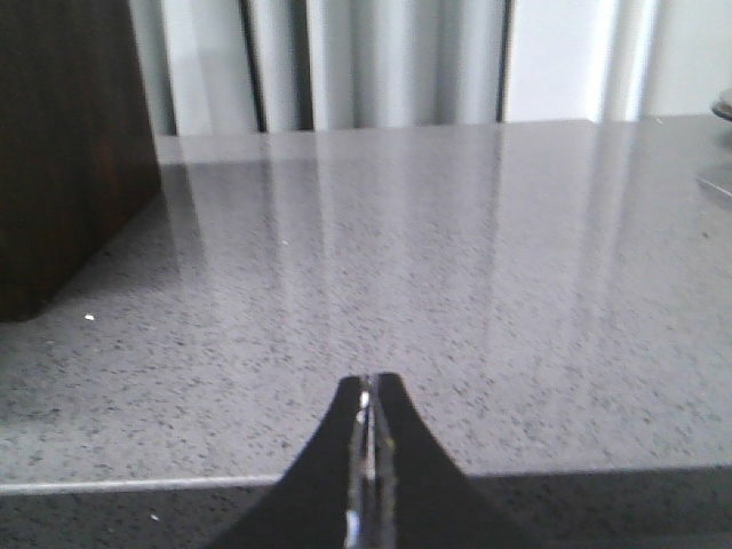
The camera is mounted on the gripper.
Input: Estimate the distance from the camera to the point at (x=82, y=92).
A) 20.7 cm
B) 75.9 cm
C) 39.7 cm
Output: C)
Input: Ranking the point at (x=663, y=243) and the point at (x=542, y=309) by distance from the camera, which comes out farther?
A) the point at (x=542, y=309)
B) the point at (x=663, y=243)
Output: B)
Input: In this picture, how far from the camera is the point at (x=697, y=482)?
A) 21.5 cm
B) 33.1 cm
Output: A)
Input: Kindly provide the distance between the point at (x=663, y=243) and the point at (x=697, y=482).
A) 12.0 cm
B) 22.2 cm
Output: B)
